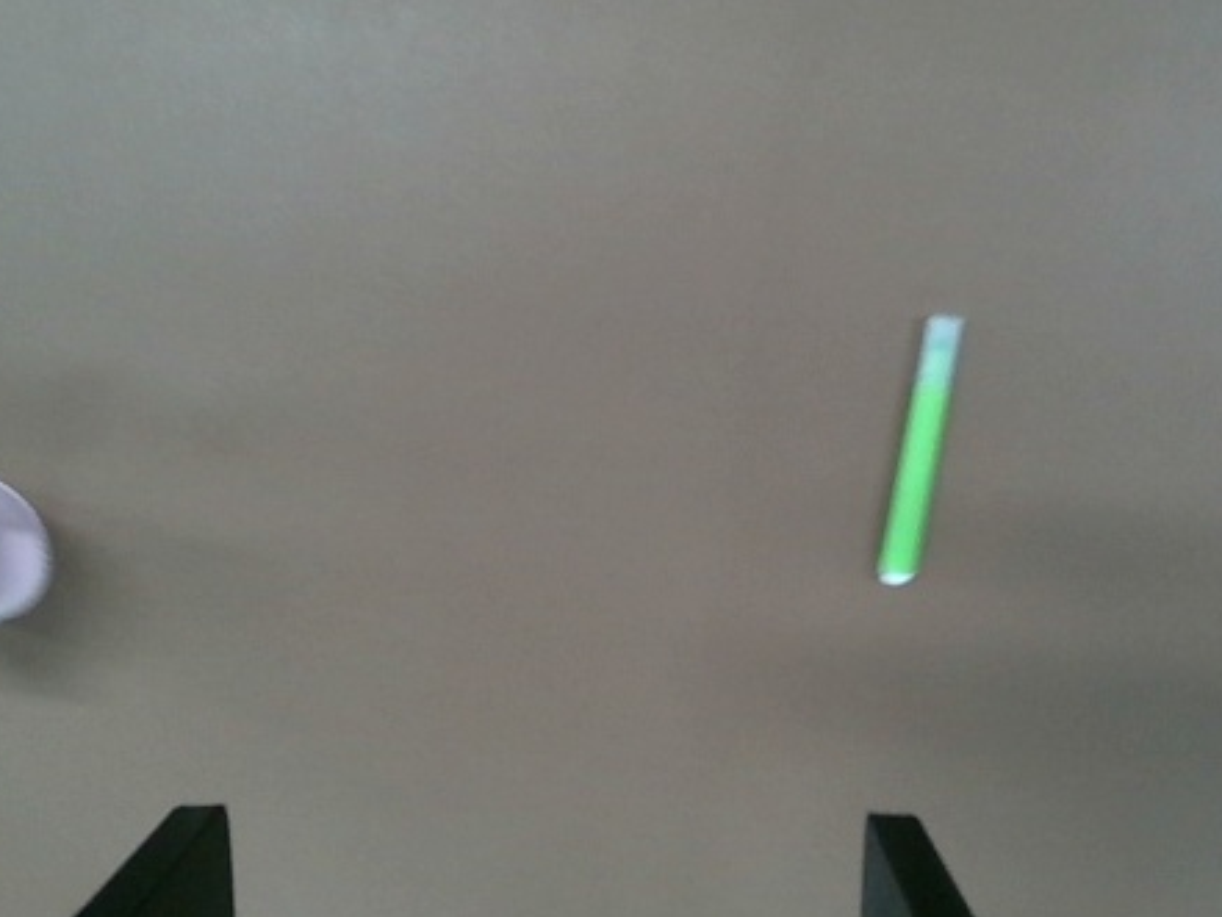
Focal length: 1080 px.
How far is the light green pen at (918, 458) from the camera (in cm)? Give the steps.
Real size ≈ 13.6 cm
Opposite edges: (893, 586), (947, 317)
Size in pixels = √((947 − 893)² + (586 − 317)²) = 274 px
Distance = focal length × real size / size in pixels = 1080 × 13.6 / 274 = 53.6 cm
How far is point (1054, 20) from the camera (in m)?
0.479
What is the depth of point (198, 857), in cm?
13.7
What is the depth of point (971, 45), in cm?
48.4
